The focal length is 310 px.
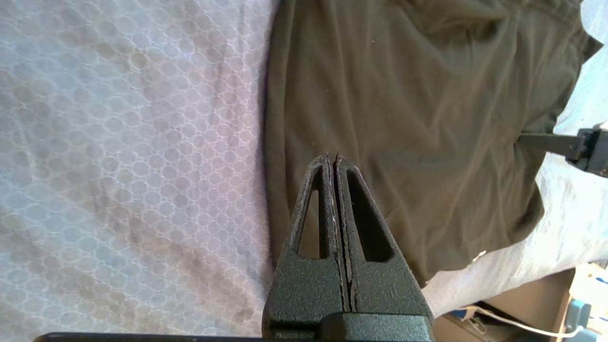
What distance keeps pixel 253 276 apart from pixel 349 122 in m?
0.12

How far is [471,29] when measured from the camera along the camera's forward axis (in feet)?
0.85

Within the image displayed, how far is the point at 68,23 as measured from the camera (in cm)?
12.8

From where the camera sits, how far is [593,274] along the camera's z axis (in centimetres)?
105.5

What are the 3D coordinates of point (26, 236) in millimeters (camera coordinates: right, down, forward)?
(-116, 26, 128)

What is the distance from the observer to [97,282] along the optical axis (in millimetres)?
147

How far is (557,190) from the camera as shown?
53.8 centimetres

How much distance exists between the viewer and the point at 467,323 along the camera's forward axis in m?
1.28

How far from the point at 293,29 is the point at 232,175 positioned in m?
0.09

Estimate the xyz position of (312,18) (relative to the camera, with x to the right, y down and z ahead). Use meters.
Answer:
(0.005, -0.091, 0.180)

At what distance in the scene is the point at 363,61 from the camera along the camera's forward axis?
0.656ft

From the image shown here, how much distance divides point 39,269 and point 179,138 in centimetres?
8.2

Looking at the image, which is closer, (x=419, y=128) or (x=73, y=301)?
(x=73, y=301)

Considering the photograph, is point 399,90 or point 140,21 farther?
point 399,90

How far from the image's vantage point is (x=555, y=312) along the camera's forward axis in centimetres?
104.9

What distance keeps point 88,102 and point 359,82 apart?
15.0 centimetres

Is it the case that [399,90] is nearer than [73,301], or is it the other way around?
[73,301]
